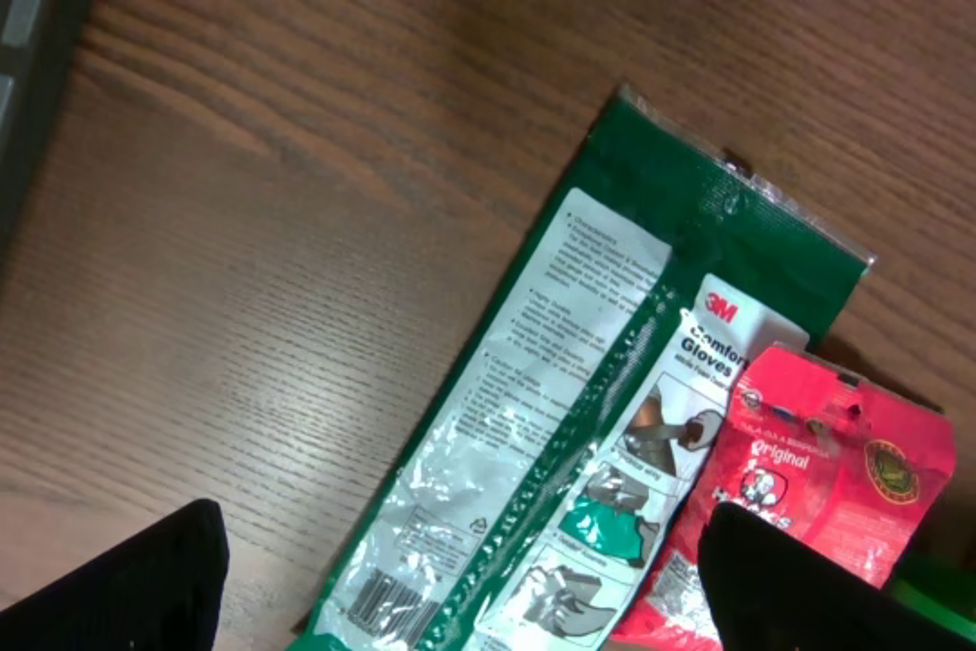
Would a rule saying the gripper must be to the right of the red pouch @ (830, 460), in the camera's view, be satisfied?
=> no
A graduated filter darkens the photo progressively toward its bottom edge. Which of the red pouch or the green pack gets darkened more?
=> the red pouch
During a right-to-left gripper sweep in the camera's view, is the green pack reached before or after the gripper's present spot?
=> before
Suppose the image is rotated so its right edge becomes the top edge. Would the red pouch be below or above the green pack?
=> above
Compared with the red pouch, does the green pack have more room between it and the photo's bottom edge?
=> yes
